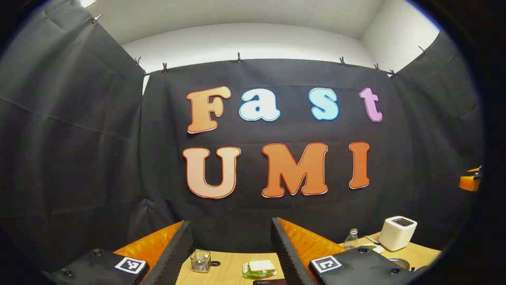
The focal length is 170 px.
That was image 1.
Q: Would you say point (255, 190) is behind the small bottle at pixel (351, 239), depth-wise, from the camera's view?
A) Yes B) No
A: A
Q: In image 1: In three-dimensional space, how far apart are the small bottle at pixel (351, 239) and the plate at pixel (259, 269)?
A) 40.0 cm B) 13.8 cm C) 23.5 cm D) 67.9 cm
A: A
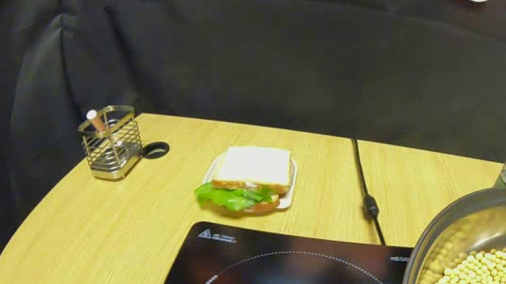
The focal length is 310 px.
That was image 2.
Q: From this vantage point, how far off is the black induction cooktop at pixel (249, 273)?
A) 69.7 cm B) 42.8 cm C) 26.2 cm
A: C
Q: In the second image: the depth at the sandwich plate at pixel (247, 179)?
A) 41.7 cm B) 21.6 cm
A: A
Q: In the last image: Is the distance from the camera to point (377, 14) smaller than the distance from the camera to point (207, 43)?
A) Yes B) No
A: A
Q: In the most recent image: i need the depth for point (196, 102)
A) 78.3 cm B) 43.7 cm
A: A
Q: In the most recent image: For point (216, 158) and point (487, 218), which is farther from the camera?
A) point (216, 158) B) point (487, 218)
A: A
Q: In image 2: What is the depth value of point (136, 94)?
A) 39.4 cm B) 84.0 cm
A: B
